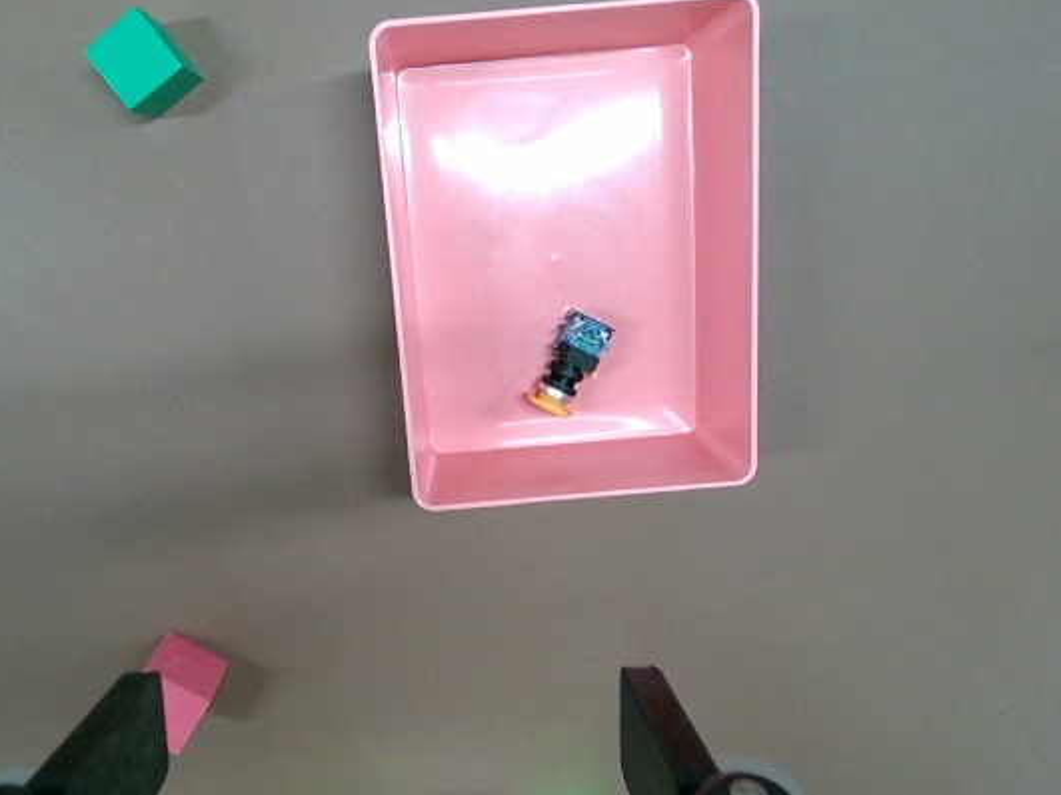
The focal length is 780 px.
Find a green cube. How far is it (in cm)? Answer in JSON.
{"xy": [140, 60], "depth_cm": 52.1}
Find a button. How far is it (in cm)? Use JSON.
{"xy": [572, 364], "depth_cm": 58.7}
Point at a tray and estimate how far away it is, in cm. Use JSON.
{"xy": [402, 278], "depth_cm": 53.6}
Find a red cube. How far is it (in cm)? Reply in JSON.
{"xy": [184, 688], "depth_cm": 62.7}
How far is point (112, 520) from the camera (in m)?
0.648
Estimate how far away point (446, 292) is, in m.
0.603
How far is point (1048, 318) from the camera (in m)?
0.606
